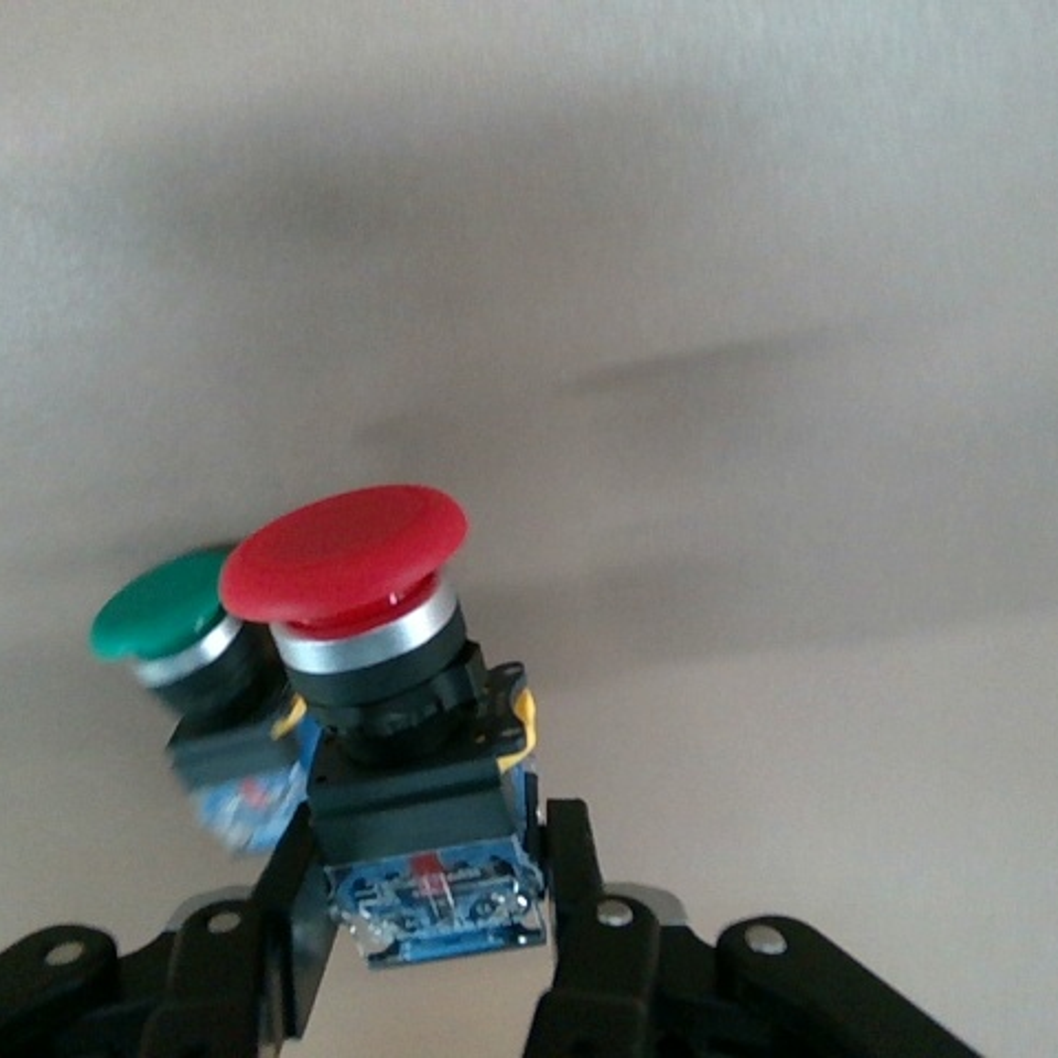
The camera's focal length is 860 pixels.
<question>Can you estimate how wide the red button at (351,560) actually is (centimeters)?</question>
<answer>Looks like 4.1 centimeters.</answer>
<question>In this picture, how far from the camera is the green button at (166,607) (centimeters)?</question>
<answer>It's about 20.9 centimeters away.</answer>
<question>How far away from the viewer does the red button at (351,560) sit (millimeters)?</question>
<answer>It's roughly 132 millimeters from the lens.</answer>
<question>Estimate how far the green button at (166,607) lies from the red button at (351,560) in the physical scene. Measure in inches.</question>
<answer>About 3.9 inches, straight-line.</answer>
